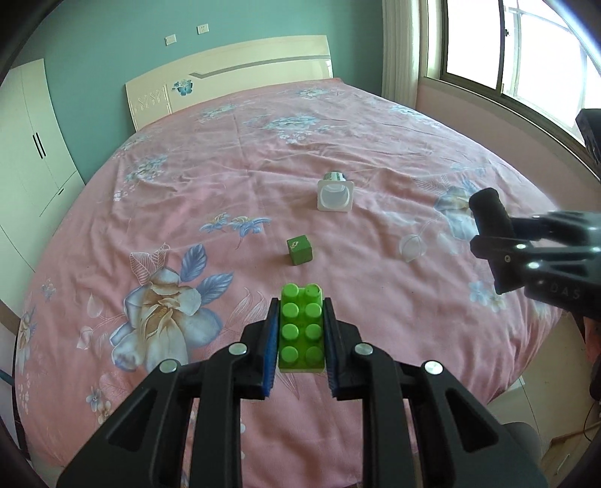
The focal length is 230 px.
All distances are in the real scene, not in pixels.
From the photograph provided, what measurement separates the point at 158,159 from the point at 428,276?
994mm

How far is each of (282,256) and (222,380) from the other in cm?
29.3

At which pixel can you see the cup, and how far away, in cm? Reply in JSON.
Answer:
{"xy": [335, 196], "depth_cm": 40.0}

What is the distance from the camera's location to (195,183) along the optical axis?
0.532 m

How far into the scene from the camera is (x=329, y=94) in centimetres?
119.4

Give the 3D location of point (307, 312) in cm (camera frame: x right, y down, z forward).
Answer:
(0.2, 2.9, 10.3)

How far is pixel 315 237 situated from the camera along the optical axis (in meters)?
0.377

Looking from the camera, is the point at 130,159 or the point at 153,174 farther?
the point at 130,159

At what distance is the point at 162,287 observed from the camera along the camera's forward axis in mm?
319

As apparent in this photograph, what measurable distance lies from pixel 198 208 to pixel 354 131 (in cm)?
55.5

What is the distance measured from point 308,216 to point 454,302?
280 mm

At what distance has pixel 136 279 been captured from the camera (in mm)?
339

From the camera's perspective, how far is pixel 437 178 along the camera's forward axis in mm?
456

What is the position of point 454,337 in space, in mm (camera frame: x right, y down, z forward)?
(193, 112, 231)

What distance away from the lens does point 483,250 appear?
0.134 m

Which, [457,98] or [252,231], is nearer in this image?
[252,231]

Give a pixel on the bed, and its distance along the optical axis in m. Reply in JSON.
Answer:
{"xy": [363, 275], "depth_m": 0.316}

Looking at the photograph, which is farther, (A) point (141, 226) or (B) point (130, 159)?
(B) point (130, 159)

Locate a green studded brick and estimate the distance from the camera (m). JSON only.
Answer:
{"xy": [301, 330], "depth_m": 0.100}

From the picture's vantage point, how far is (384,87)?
1.699 meters
